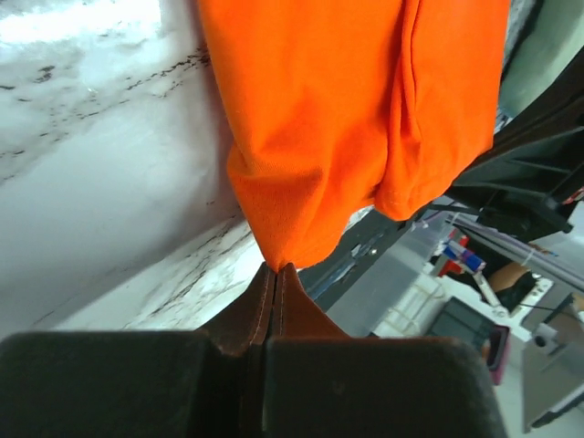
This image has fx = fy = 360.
**Compute the depth of point (565,116) in camera coordinates. (Unit: mm) Use a full sentence.**
The photo places point (565,116) at a depth of 224 millimeters.

**what depth is the fabric near (347,119) at
(Unit: mm) Use a full sentence.**
The depth of the fabric near (347,119) is 169 millimeters.

**What distance is there between the fabric near (347,119) and point (441,329), in mm? Use a full sentence.**
From the fabric near (347,119) to point (441,329) it is 2692 millimeters.

**I want to know how far point (544,227) is from the camera. (Unit: mm) Use a full sentence.**
The distance between the lens and point (544,227) is 404 millimeters.

